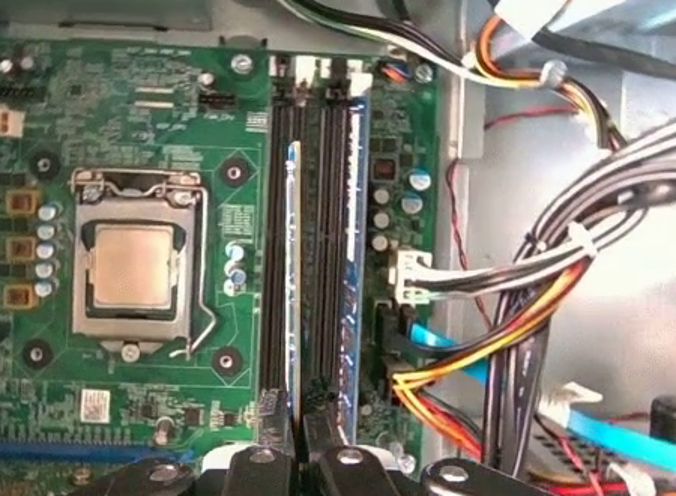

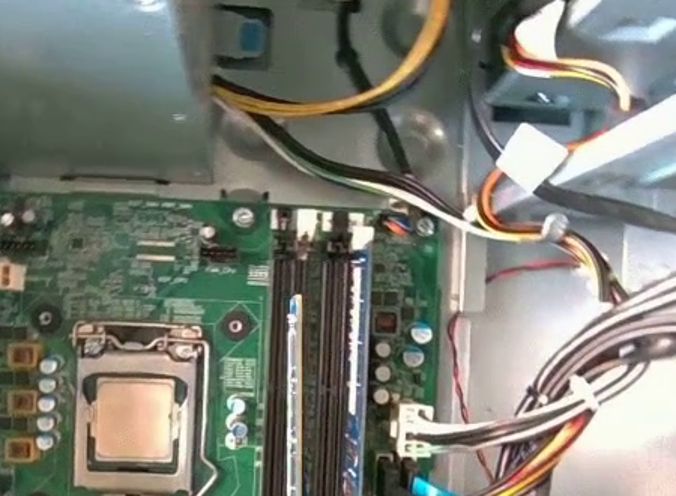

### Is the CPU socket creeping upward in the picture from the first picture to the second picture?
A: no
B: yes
A: no

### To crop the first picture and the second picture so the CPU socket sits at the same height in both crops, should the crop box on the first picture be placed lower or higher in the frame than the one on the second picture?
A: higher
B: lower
A: higher

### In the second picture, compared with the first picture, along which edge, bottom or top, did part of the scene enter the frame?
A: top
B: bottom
A: top

